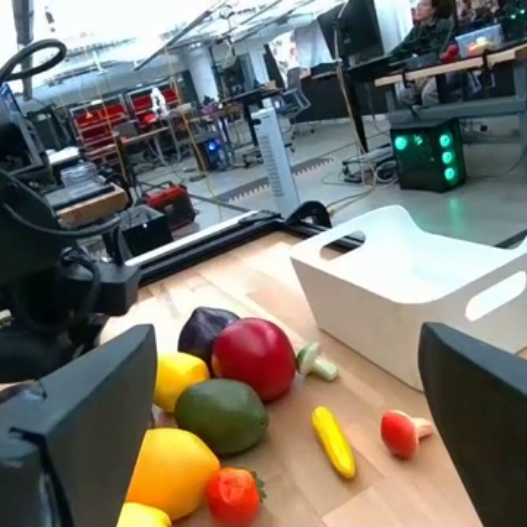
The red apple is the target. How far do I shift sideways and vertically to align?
Left 0.004 metres, down 0.143 metres
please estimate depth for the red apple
0.375 metres
